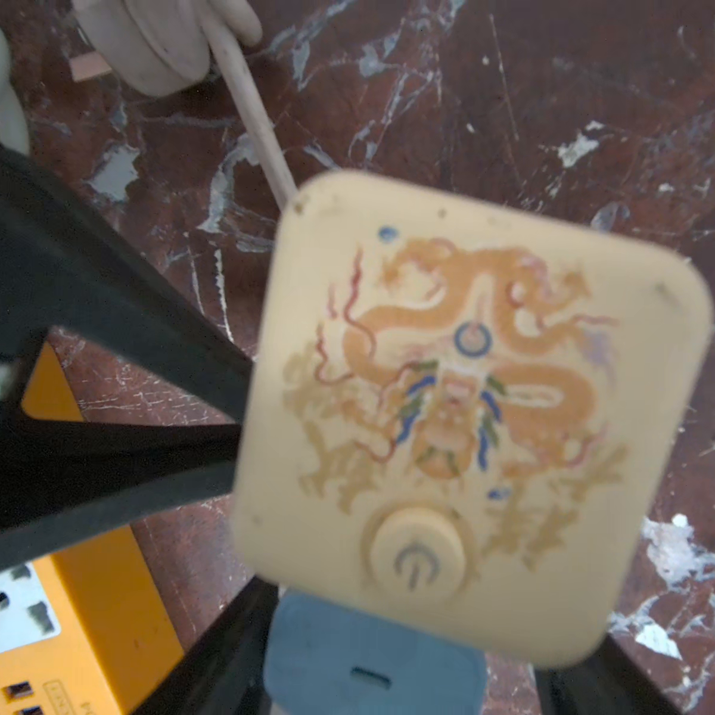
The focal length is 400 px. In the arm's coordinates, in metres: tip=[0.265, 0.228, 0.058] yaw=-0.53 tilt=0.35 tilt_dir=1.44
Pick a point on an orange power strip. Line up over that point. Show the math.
Orange power strip: pixel (64, 627)
Spot straight below the gripper: (405, 589)
Offset right in the image ≈ -0.119 m
Offset up in the image ≈ -0.041 m
Image right, in the arm's axes = (cos(yaw), sin(yaw)) = (cos(-0.53), sin(-0.53)) = (0.863, -0.506)
Image up, in the arm's axes = (-sin(yaw), cos(yaw)) = (0.506, 0.863)
Move = offset right × image right + offset up × image up = -0.119 × (0.863, -0.506) + (-0.041) × (0.506, 0.863) = (-0.123, 0.025) m
Goal = tip + move = (0.265, 0.228) + (-0.123, 0.025) = (0.142, 0.253) m
Distance to move = √((-0.123)² + 0.025²) = 0.126 m
Lined up already (within 0.02 m)? 0.126 ≥ 0.02, so no
